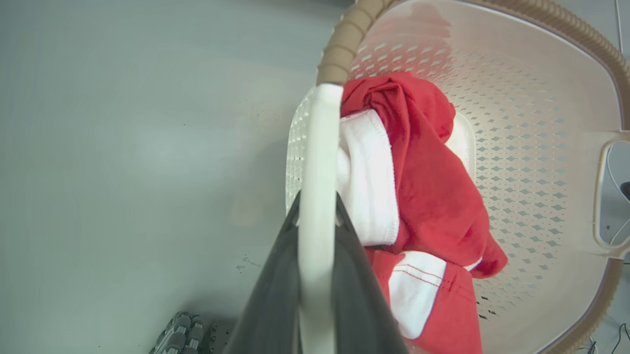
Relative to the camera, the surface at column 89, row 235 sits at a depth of two hundred thirty-three millimetres.
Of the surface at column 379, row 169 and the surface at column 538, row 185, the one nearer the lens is the surface at column 379, row 169.
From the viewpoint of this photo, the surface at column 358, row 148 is one hundred thirty-five millimetres away.
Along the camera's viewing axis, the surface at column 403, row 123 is one hundred forty-one millimetres out.
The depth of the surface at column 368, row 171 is one hundred thirty-four millimetres.
